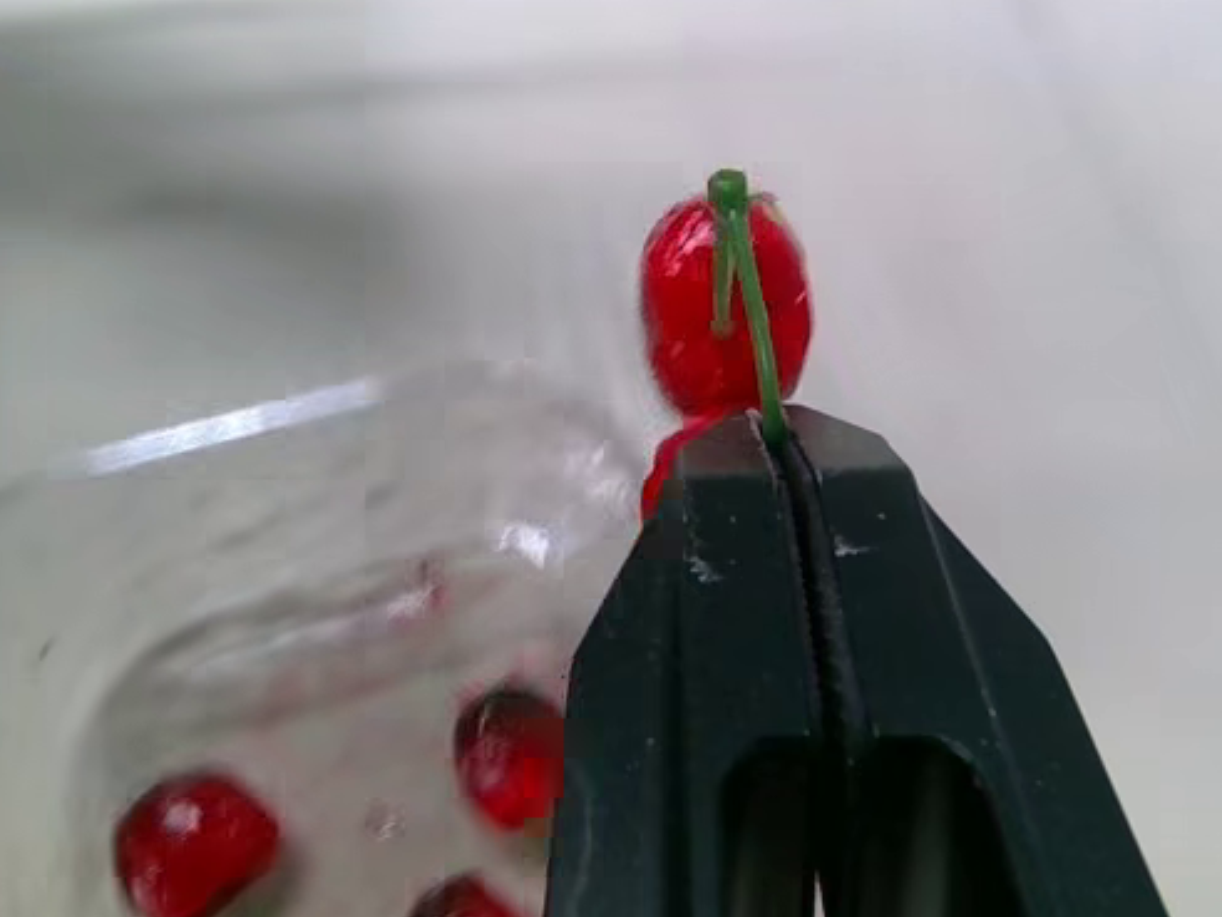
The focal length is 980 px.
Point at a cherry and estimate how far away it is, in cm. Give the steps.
Pixel: (194, 843)
Edge pixels: (149, 790), (229, 897)
Span in the image = sqrt((229 - 149)^2 + (897 - 790)^2) = 134 px
Actual span: about 3.0 cm
Depth = focal length * actual span / span in the image = 980 * 3.0 / 134 = 21.9 cm
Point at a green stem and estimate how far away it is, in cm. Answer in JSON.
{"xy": [728, 187], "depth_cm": 10.0}
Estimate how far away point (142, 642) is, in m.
0.237
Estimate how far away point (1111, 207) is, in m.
0.328
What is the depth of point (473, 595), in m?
0.248
